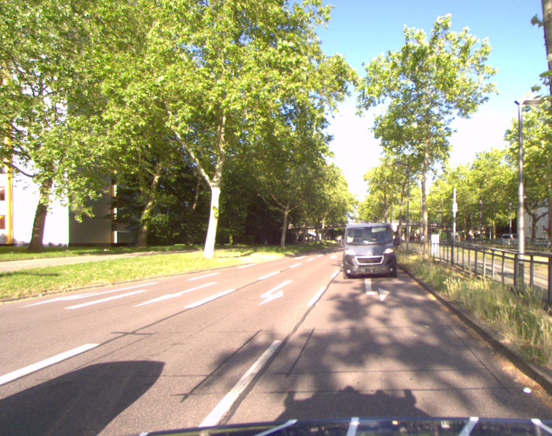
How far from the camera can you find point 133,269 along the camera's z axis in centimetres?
1797

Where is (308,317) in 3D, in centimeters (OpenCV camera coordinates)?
(75, 217, 763)

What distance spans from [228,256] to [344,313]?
2142 centimetres

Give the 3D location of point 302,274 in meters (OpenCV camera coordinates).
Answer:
(1.36, 2.70, 16.84)

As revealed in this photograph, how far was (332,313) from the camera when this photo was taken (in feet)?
25.4

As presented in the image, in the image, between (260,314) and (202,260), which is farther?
(202,260)

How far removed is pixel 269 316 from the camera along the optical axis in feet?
26.3

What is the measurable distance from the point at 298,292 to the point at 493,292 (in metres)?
6.04

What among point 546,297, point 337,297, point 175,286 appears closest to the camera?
point 546,297

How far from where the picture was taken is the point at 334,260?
2605 centimetres

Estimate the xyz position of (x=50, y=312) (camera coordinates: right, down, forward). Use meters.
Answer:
(-5.51, 2.43, 10.31)

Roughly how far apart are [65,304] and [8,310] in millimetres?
1148

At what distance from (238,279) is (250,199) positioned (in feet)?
114

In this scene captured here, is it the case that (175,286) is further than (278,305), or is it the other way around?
(175,286)

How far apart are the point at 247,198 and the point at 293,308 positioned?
39.9m

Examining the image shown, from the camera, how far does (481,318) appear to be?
5542 mm

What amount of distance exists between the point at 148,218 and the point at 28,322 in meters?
26.8

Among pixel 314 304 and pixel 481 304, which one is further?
pixel 314 304

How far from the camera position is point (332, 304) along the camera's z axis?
28.8 feet

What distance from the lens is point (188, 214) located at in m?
41.7

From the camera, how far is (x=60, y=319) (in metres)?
9.27

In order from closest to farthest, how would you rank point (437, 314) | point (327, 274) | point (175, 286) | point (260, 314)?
point (437, 314) < point (260, 314) < point (175, 286) < point (327, 274)

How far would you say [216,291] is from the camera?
1266cm
